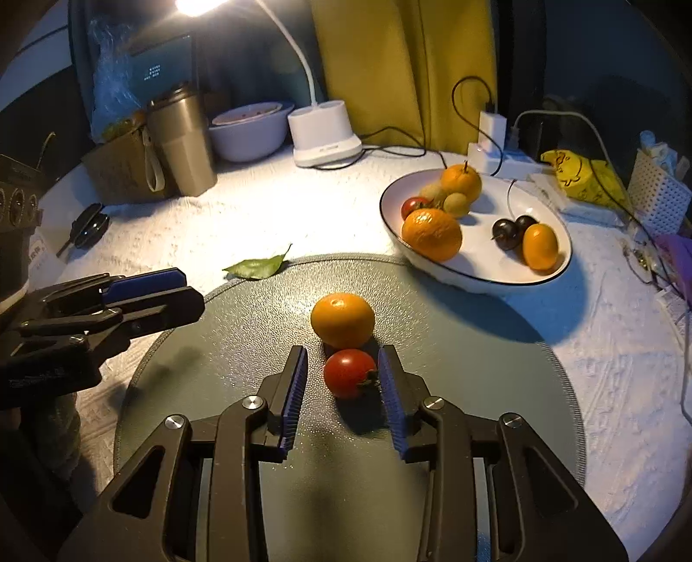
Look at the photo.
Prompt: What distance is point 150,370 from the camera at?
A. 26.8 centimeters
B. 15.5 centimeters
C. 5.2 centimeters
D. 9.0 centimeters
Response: B

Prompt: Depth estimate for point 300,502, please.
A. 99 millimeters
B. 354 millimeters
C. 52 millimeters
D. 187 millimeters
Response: A

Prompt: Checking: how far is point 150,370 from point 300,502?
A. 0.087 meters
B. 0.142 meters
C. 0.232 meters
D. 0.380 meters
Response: B

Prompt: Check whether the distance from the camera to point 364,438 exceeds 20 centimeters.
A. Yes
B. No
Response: B

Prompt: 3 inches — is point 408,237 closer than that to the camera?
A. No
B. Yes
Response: A

